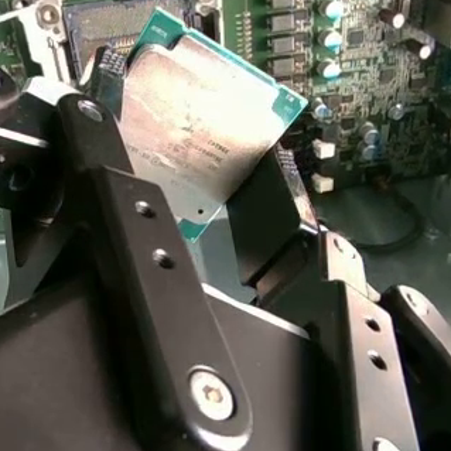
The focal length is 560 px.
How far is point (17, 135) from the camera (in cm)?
10.6
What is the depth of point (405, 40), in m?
0.27
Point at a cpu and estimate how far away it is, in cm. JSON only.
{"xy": [202, 119], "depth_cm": 14.8}
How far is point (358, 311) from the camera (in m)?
0.10
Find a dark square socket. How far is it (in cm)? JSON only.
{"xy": [126, 27], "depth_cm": 25.8}
